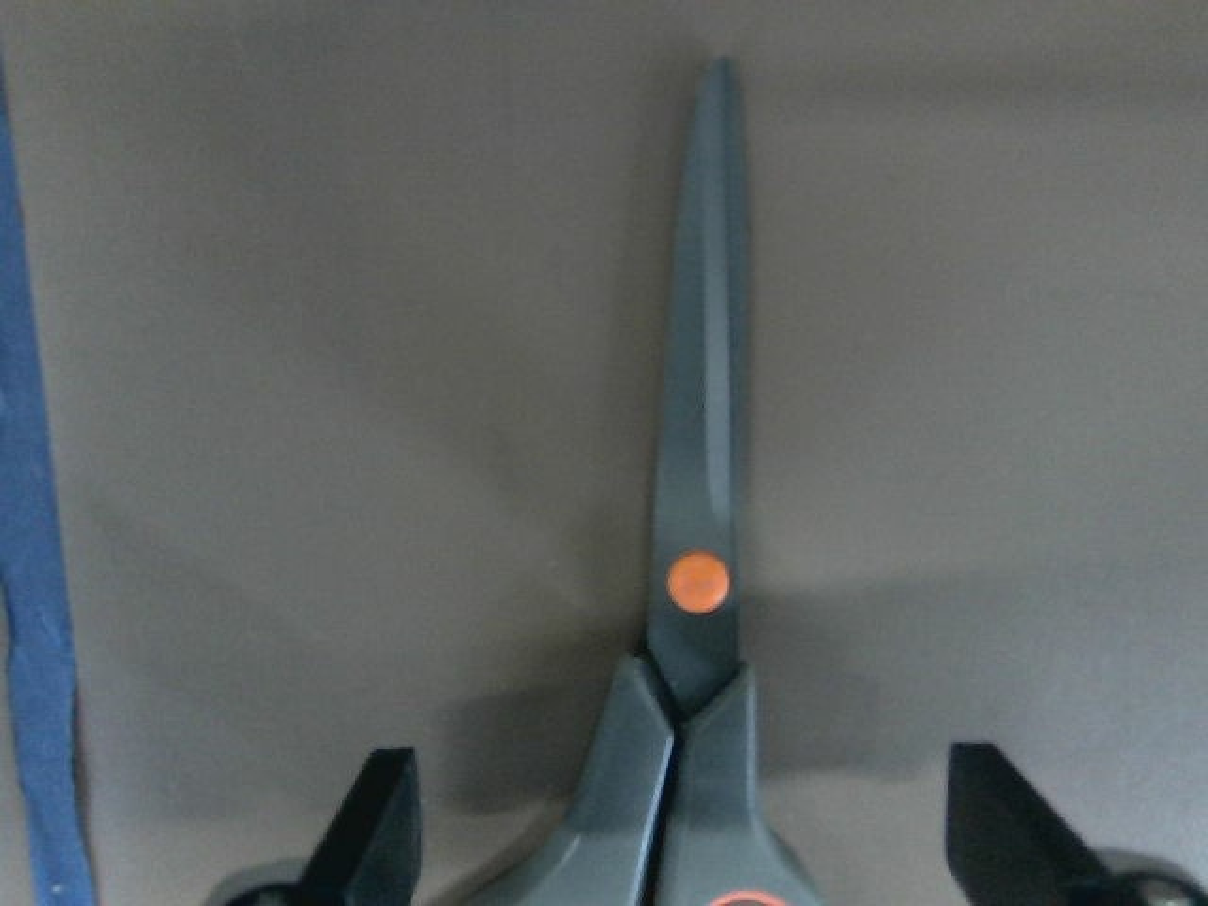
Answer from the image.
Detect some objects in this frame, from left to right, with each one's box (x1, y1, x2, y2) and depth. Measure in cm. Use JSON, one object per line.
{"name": "blue tape strip", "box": [0, 85, 94, 906], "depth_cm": 14.2}
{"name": "gray scissors", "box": [232, 60, 819, 906], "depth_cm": 15.2}

